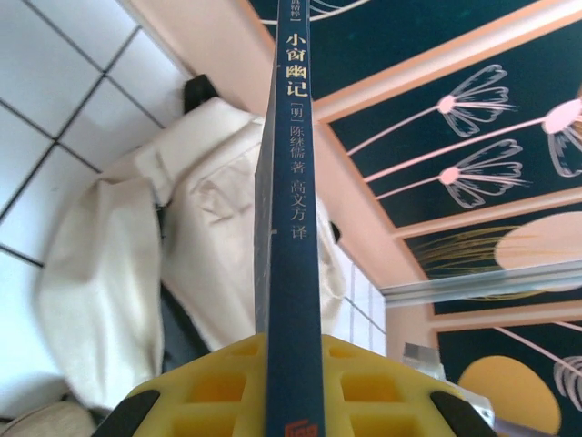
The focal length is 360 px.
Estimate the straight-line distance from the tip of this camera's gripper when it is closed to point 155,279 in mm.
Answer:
201

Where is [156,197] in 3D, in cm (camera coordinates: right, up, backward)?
(-12.7, 2.2, -34.4)

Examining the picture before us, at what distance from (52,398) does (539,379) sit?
84.7cm

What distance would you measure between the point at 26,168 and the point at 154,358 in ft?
0.594

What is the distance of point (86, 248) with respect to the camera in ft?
0.870

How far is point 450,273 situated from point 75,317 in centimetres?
83.2

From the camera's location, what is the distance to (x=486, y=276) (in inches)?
33.68

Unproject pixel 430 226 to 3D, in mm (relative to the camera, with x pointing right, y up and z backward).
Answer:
(289, -11, -733)

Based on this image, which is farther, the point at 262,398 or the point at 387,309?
the point at 387,309

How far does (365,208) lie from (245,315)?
1.273 ft

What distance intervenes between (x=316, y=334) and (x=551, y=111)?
1.917ft

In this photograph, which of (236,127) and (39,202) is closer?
(39,202)

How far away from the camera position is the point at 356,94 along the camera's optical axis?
0.506 metres

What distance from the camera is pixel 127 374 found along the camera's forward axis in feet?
0.885

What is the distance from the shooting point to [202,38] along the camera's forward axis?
1.512 ft

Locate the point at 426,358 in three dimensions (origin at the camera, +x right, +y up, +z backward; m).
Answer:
(0.094, -0.095, -0.247)

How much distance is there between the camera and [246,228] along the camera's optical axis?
406mm

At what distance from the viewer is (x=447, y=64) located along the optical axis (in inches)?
17.97

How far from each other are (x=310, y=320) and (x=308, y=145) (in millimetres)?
40

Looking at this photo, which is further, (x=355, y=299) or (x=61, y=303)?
(x=355, y=299)

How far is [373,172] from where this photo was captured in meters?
0.628

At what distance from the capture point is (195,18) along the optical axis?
44.2 centimetres

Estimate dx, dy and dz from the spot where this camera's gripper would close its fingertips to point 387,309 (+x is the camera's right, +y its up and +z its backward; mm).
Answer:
(265, -207, -877)

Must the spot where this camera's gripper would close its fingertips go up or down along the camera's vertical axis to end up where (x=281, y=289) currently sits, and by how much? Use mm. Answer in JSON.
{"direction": "up", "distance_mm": 21}

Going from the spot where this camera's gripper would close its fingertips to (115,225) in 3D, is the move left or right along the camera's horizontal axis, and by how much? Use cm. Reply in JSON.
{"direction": "left", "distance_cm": 12.5}

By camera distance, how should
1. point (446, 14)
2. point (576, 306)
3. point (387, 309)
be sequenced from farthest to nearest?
point (387, 309) > point (576, 306) > point (446, 14)

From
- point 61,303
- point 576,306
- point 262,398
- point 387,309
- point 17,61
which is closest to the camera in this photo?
point 262,398
